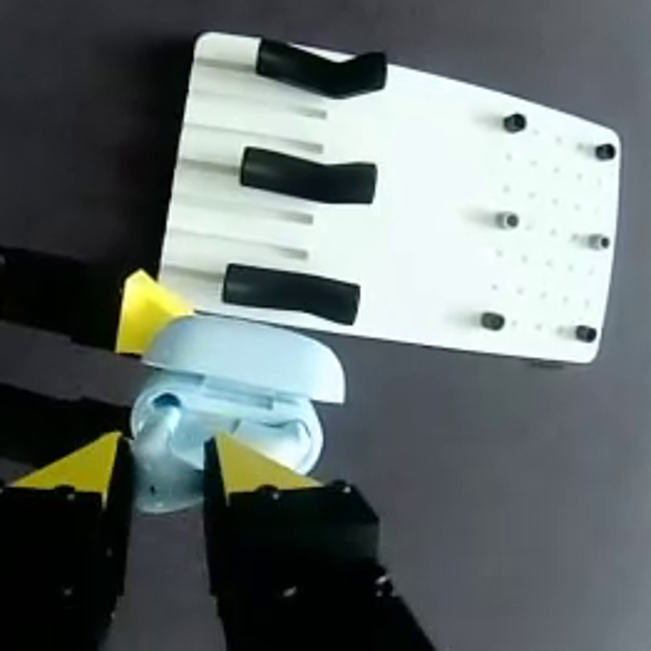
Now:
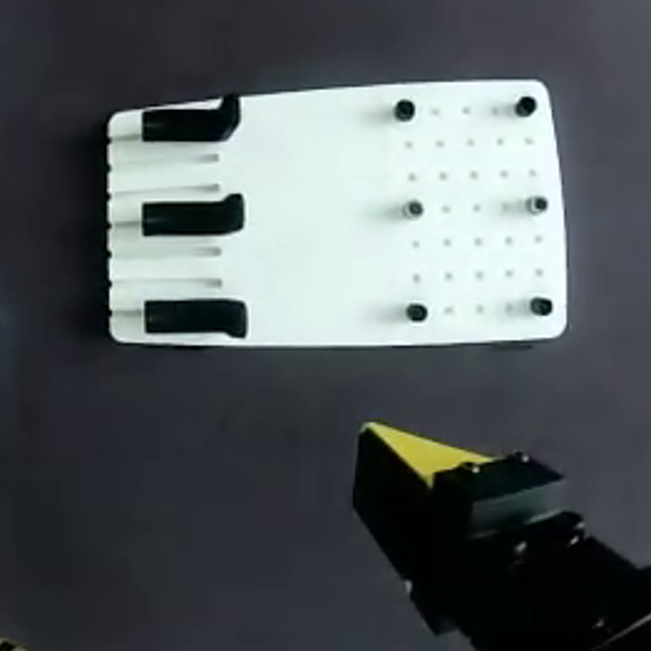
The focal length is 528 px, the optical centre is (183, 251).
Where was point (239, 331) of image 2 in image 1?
[345, 316]
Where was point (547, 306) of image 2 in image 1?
[591, 335]
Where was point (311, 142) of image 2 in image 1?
[424, 128]
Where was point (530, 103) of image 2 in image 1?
[610, 150]
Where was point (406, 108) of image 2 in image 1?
[518, 121]
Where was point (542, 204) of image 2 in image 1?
[605, 242]
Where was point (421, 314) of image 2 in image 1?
[497, 323]
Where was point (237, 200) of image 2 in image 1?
[368, 169]
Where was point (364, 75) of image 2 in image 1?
[476, 76]
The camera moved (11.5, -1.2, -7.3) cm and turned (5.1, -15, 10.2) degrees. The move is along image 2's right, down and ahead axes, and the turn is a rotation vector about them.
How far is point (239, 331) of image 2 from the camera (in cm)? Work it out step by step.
In image 1: (345, 316)
Lens distortion: too large to triangulate
Depth by eye ≈ 28.6 cm
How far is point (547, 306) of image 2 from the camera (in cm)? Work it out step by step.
In image 1: (591, 335)
Lens distortion: too large to triangulate
Depth by eye ≈ 25.2 cm
